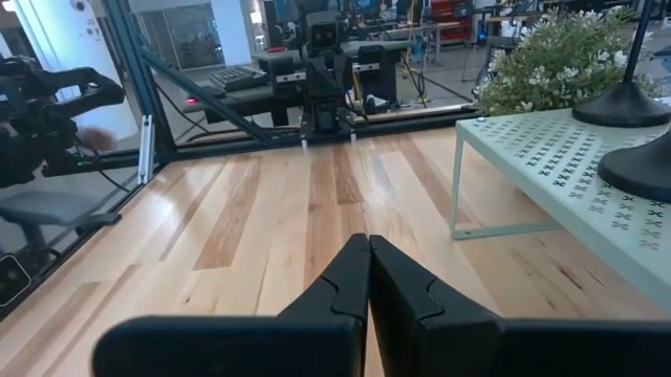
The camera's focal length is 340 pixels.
> At what distance from the camera does the spot at (439, 287) appear (inches)? Just the number.
2.7
> Please report the distance between the lens and the spot at (93, 196). In inches, please. Just the number.
23.9
> Hey, which is nearer the camera, the spot at (352, 63) or the spot at (138, 252)?
spot at (138, 252)
